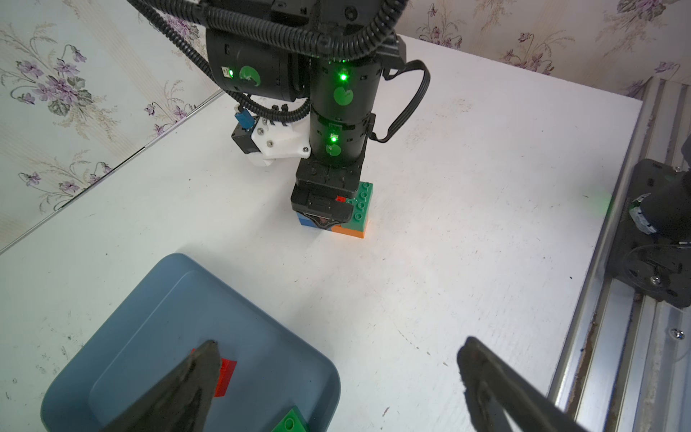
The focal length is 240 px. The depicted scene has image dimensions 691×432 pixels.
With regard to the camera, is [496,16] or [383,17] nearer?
[383,17]

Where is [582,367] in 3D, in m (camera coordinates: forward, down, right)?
(0.250, 0.150, 0.249)

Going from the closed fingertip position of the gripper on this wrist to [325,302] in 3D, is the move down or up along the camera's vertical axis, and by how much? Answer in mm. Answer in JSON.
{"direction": "down", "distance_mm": 55}

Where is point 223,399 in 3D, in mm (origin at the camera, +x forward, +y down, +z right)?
(265, 191, -129)

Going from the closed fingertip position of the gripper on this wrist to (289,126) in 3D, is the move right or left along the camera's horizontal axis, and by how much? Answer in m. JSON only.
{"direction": "left", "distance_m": 0.053}

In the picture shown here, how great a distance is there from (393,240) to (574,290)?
0.215 metres

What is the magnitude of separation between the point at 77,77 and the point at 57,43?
4.5cm

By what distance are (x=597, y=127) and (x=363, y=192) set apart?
412 millimetres

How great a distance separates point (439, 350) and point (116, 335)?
1.248 ft

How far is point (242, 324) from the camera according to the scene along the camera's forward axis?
0.301 m

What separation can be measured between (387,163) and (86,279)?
48.6 centimetres

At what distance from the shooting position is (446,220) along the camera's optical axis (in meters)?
0.344

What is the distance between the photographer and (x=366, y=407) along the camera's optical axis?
0.821ft

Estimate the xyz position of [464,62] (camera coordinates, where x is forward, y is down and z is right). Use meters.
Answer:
(0.520, -0.302, 0.265)

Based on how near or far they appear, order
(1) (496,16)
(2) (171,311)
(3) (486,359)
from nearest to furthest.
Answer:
(3) (486,359) < (2) (171,311) < (1) (496,16)

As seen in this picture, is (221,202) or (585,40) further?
(585,40)

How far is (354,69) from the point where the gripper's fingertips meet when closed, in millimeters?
154

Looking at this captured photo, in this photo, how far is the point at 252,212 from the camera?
0.384 m

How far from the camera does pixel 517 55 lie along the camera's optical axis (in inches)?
21.48

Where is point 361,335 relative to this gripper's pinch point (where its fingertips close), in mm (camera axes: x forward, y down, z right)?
(188, 84, 23)

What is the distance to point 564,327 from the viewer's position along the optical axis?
26.8 cm

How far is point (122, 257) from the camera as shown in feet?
1.210

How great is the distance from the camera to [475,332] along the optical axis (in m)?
0.274

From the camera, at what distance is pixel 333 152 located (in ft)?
0.731

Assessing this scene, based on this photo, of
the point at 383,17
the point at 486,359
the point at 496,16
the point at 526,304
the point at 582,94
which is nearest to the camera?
the point at 486,359

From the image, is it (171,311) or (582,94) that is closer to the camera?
(171,311)

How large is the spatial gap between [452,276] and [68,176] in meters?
0.678
